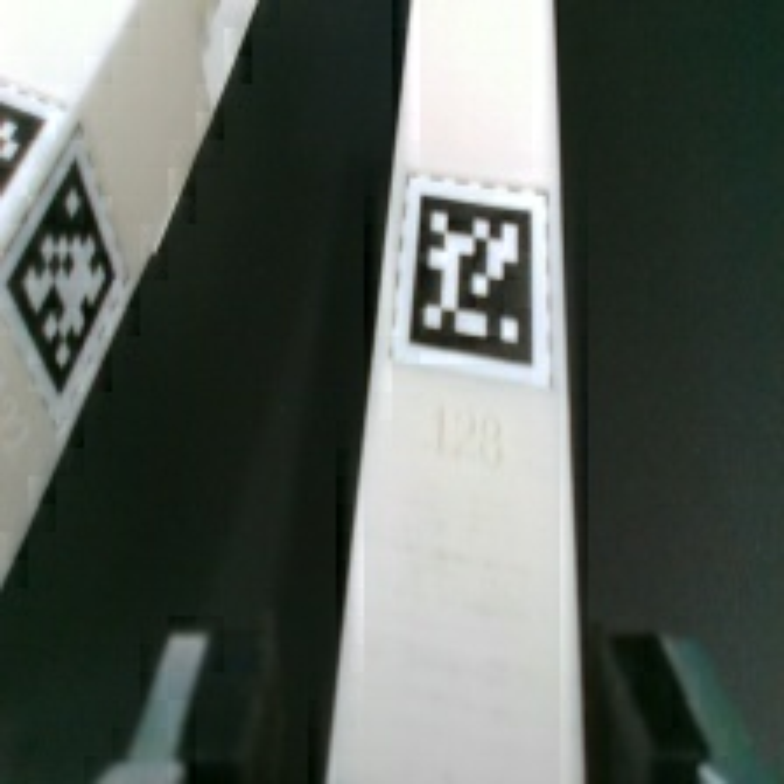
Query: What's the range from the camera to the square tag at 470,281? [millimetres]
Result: Roughly 94 mm.
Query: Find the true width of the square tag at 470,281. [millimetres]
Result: 25 mm, roughly.
